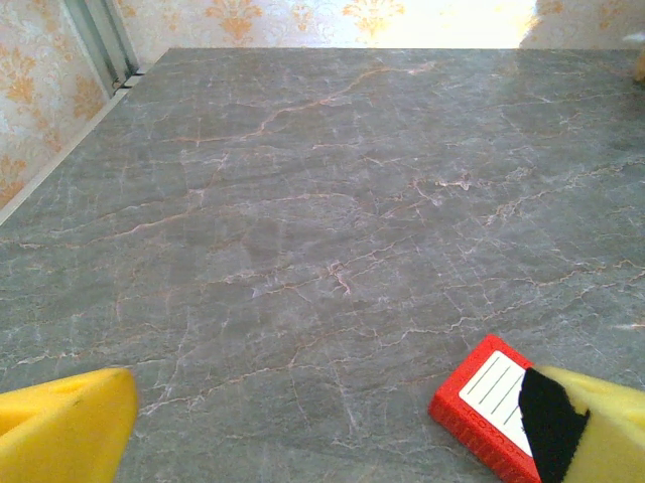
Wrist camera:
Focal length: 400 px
By my estimate, the surface at column 15, row 140 is 0.346 metres from the camera.
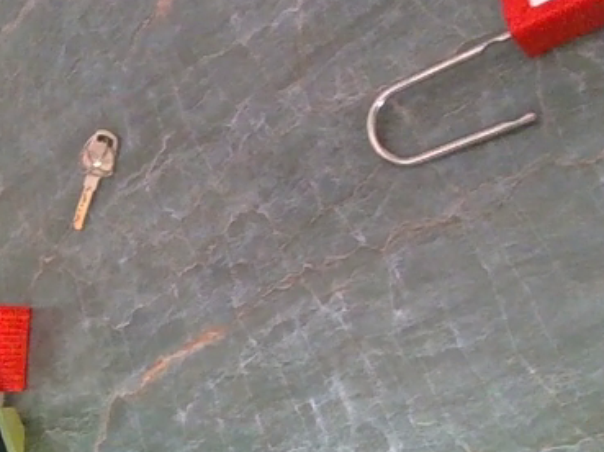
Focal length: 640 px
By my estimate, the surface at column 552, row 51 is 0.206 metres from the camera.
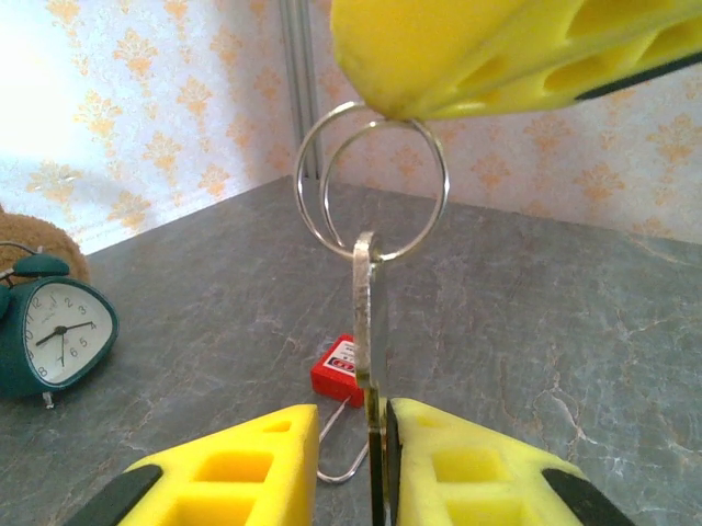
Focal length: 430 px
By my estimate, the surface at column 48, row 420 is 0.300 metres from the camera.
